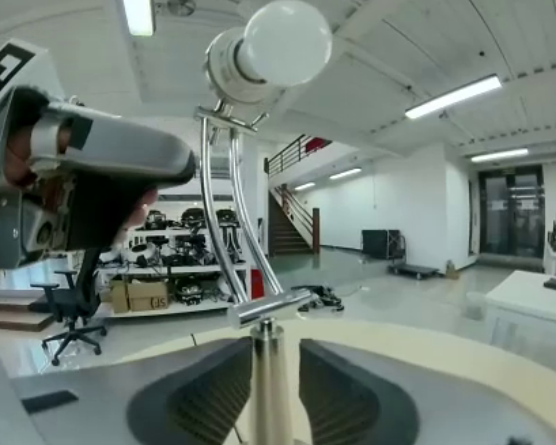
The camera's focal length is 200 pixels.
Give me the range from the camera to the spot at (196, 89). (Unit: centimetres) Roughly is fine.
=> roughly 242cm
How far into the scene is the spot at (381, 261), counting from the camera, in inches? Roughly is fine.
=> roughly 160in
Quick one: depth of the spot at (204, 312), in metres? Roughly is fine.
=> roughly 2.30m
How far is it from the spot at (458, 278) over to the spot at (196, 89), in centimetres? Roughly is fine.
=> roughly 564cm
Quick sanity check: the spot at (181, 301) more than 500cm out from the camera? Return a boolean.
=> false
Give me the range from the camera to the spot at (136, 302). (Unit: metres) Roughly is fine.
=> roughly 1.81m
